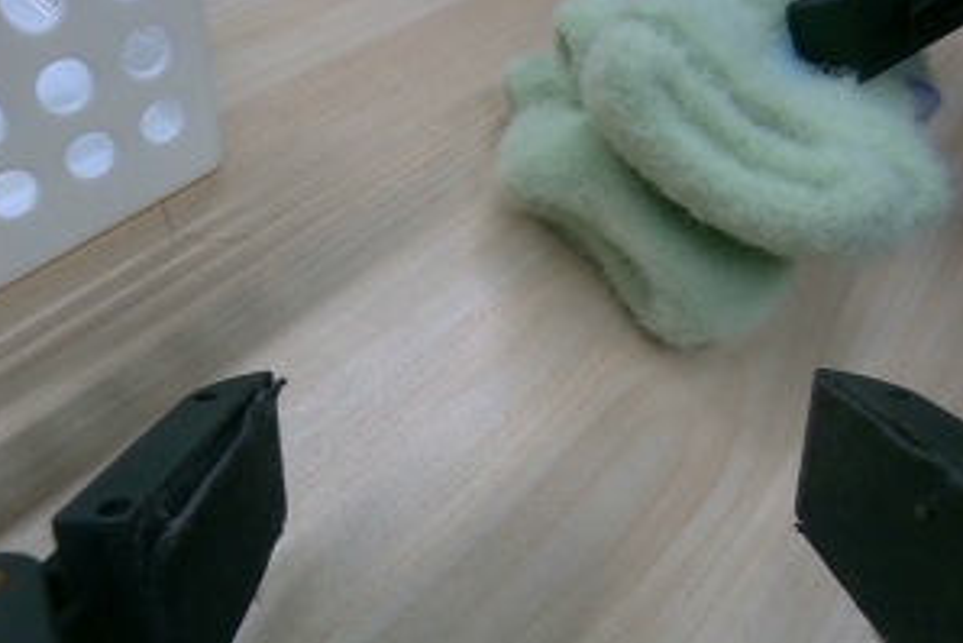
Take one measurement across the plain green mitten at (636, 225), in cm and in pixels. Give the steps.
True size ≈ 7.1 cm
Edge pixels: (513, 116), (750, 326)
Size in pixels = √((750 - 513)² + (326 - 116)²) = 317 px
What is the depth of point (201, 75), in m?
0.13
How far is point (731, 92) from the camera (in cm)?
12.9
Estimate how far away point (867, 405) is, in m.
0.08
